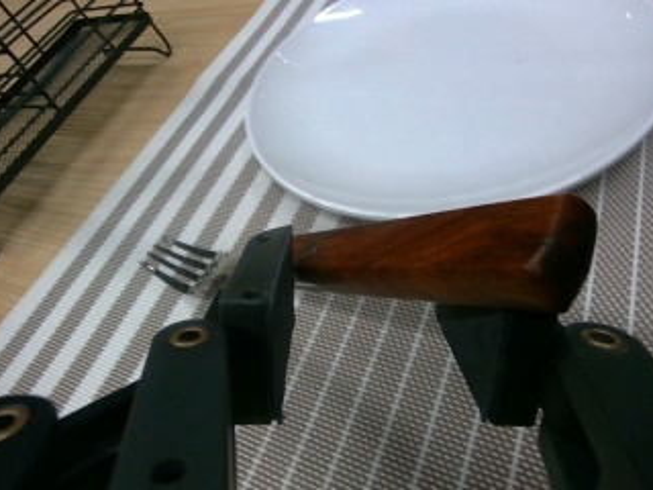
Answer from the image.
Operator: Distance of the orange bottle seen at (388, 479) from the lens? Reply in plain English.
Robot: The camera can't see the orange bottle from here.
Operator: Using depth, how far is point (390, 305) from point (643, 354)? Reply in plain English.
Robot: Approximately 4.1 inches.
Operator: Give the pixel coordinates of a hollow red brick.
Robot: No hollow red brick in view, so I can't say.
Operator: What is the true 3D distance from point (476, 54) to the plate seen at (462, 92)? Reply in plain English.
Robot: About 1.3 inches apart.
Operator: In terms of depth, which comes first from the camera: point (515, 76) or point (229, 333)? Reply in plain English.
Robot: I'd say point (229, 333).
